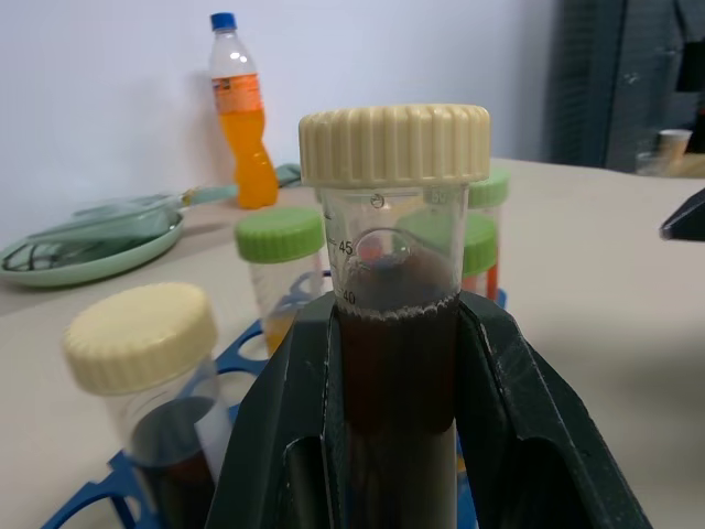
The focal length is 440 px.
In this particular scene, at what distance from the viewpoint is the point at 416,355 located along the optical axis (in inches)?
3.03

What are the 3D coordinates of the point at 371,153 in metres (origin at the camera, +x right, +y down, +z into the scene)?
(0.003, -0.017, 0.067)

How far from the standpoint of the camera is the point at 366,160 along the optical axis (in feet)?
0.223

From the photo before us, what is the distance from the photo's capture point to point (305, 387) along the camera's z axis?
0.064 m

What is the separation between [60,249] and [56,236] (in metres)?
0.015

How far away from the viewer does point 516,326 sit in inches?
2.87

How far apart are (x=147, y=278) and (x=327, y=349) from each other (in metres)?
0.435

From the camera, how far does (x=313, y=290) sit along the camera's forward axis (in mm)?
184

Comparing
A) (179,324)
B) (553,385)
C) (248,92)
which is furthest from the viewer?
(248,92)

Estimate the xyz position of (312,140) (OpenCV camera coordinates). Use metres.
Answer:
(-0.007, -0.021, 0.073)

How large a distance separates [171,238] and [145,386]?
42.2 cm

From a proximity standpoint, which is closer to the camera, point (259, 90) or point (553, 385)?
point (553, 385)

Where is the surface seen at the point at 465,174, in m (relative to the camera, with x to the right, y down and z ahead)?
(0.018, -0.015, 0.071)

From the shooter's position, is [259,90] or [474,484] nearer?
[474,484]

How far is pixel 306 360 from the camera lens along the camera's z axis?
0.224 ft

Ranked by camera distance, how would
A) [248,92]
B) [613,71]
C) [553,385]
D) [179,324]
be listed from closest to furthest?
[553,385] < [179,324] < [248,92] < [613,71]

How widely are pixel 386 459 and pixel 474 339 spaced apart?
29 mm

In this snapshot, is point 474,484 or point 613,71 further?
point 613,71

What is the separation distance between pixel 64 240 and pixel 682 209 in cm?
51.1

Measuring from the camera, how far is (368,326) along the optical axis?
77 millimetres

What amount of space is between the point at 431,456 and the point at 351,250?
4.2 cm

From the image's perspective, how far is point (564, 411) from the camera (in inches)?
2.36

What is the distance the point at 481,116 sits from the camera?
0.234ft
